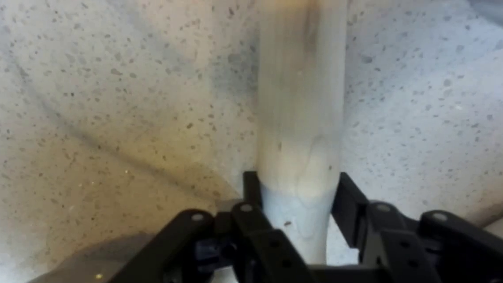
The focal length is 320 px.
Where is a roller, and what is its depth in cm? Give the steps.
Pixel: (302, 97)
Edges: (257, 131), (342, 132)
Span in pixels = √((342 - 257)² + (132 - 131)²) = 85 px
Real span ≈ 3.8 cm
Distance from the camera = focal length × real span / span in pixels = 320 × 3.8 / 85 = 14.3 cm
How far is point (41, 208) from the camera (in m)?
0.203
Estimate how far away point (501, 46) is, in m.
0.172
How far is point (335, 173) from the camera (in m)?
0.152
